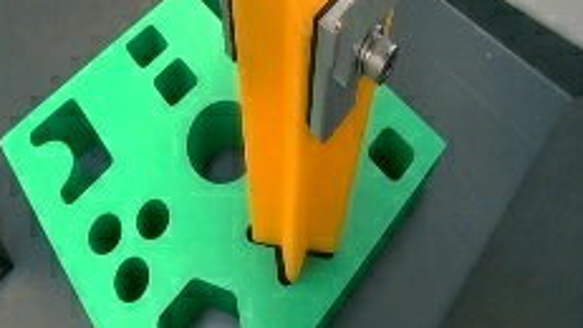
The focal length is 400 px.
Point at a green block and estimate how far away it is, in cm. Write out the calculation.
Position in the image: (122, 228)
Edge pixels: (43, 104), (328, 317)
Apparent span = √((328 − 43)² + (317 − 104)²) = 356 px
True span ≈ 24.1 cm
Distance from the camera = focal length × true span ÷ apparent span = 400 × 24.1 ÷ 356 = 27.1 cm
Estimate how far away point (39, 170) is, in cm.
27.8
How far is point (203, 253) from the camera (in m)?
0.250
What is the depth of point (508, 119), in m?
0.340
